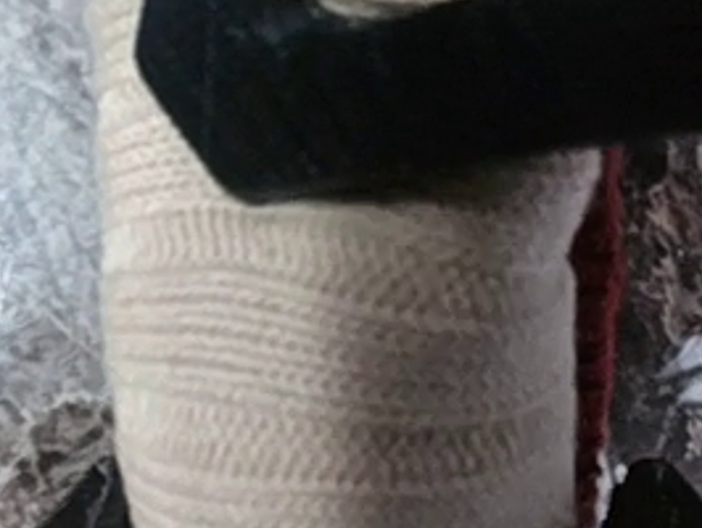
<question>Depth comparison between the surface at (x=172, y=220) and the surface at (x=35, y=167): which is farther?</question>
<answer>The surface at (x=35, y=167).</answer>
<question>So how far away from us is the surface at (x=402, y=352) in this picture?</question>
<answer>2.5 inches.</answer>
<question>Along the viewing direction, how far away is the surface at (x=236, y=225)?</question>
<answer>2.6 inches.</answer>
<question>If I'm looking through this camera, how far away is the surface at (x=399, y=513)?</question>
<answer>2.6 inches.</answer>
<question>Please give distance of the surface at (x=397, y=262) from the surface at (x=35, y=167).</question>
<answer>1.9 inches.</answer>
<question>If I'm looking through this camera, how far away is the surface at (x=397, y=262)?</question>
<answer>2.4 inches.</answer>
